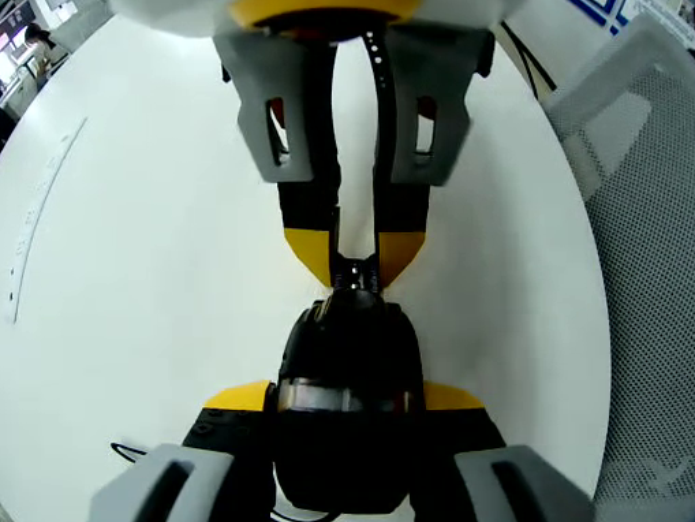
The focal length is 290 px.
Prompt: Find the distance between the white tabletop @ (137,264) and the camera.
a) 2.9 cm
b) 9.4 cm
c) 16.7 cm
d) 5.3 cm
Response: c) 16.7 cm

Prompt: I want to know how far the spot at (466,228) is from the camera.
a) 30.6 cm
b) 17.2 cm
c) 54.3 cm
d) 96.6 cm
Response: b) 17.2 cm

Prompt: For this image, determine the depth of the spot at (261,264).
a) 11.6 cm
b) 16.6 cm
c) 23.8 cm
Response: b) 16.6 cm

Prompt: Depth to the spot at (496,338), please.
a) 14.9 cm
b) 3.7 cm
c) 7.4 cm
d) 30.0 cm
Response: a) 14.9 cm

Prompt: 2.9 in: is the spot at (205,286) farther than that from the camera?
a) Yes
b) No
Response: a) Yes

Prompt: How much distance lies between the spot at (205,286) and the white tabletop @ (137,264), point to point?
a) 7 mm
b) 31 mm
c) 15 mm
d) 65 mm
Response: d) 65 mm

